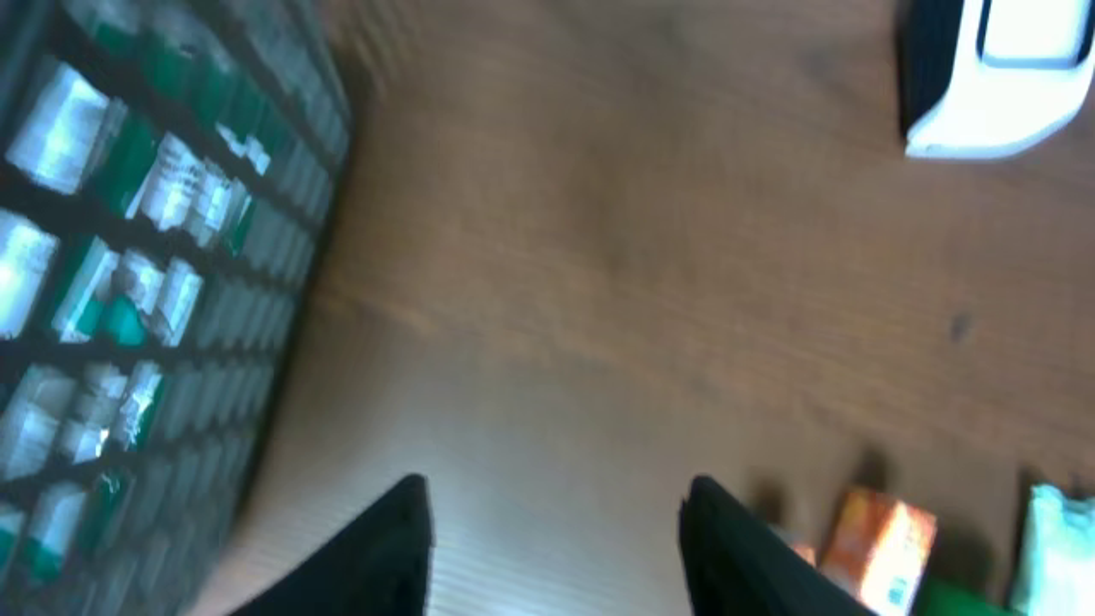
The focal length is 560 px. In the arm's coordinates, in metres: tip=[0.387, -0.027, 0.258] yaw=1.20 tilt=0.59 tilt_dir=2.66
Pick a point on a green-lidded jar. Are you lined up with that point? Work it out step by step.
Green-lidded jar: at (93, 262)
Going straight down, the gripper lands at: (517, 416)
Error right in the image ≈ -0.118 m
Error up in the image ≈ 0.051 m
Image right, in the arm's axes = (cos(yaw), sin(yaw)) = (cos(1.20), sin(1.20)) = (0.362, 0.932)
Image up, in the arm's axes = (-sin(yaw), cos(yaw)) = (-0.932, 0.362)
Move = error right × image right + error up × image up = -0.118 × (0.362, 0.932) + 0.051 × (-0.932, 0.362) = (-0.090, -0.092) m
New position = tip + move = (0.387, -0.027) + (-0.090, -0.092) = (0.297, -0.119) m
Distance to move = √((-0.090)² + (-0.092)²) = 0.129 m
Lined up (within 0.02 m)? 0.129 ≥ 0.02, so no
